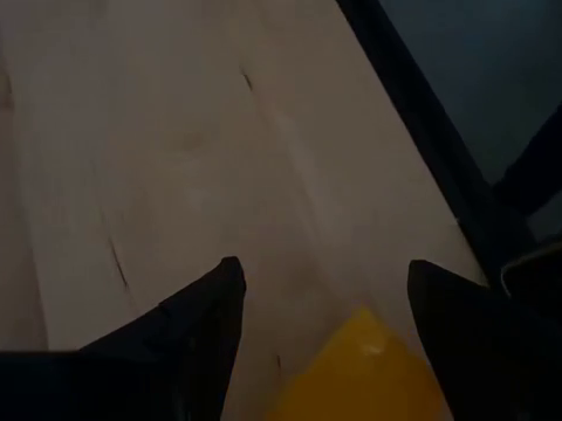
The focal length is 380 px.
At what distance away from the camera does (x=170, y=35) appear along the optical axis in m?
0.175

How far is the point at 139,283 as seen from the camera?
0.432 ft

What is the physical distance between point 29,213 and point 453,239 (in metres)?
0.156

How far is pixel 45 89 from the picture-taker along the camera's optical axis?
0.162m

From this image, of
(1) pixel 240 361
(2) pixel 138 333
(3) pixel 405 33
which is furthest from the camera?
(3) pixel 405 33

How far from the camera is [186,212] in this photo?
142 mm

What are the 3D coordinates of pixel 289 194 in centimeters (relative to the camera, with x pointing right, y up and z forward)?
(0.4, 0.6, 14.5)

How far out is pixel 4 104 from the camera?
0.159m

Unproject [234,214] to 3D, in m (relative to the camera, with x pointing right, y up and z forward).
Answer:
(-0.017, -0.002, 0.142)

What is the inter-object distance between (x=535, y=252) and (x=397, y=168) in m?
0.060

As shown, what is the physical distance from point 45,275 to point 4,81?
0.090 metres

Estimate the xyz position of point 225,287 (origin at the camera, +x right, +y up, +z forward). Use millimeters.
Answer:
(-12, -17, 85)

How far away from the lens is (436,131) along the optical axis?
0.505ft

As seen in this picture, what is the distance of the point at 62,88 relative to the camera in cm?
16.3

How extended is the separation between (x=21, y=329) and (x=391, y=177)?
140 mm

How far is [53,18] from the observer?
17.8 centimetres

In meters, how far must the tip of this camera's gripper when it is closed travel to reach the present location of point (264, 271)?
0.032

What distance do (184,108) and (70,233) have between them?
65 millimetres

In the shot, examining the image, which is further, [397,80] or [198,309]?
[397,80]

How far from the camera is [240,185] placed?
0.146 meters

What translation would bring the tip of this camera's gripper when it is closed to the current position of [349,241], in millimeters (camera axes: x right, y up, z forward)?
(10, 9, 29)

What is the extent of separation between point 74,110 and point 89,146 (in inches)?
0.77

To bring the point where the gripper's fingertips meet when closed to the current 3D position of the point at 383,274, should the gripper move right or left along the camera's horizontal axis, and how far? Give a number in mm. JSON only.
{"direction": "right", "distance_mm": 22}

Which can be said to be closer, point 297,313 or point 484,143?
point 297,313

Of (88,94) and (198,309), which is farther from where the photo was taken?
(88,94)

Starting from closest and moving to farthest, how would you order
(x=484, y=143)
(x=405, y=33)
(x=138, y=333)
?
(x=138, y=333)
(x=484, y=143)
(x=405, y=33)

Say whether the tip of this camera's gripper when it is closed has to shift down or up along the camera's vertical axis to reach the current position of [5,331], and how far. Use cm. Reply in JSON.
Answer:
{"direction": "down", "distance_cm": 1.9}
